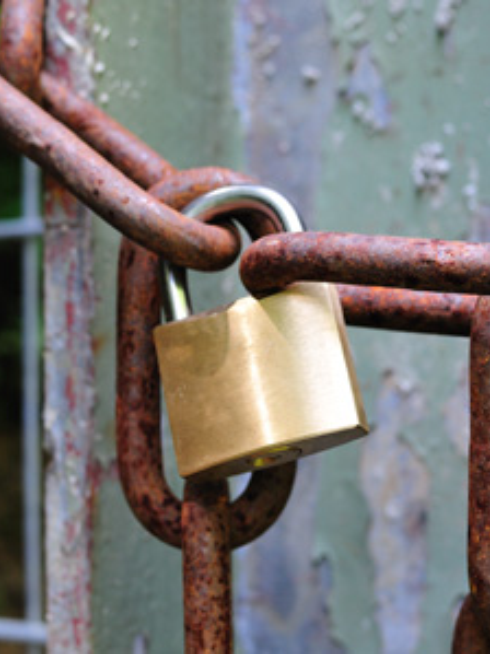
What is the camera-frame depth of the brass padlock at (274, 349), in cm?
47.2
